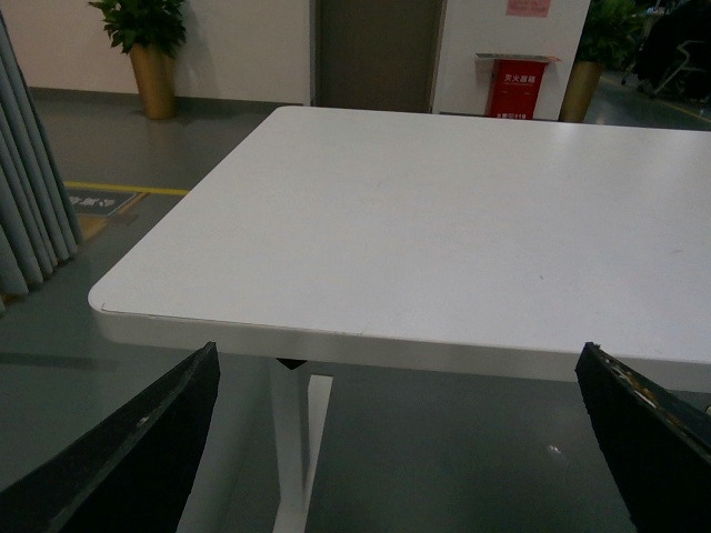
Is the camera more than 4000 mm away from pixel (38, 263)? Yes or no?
no
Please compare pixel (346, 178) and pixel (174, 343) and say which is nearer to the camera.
pixel (174, 343)
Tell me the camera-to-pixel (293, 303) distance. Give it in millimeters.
296
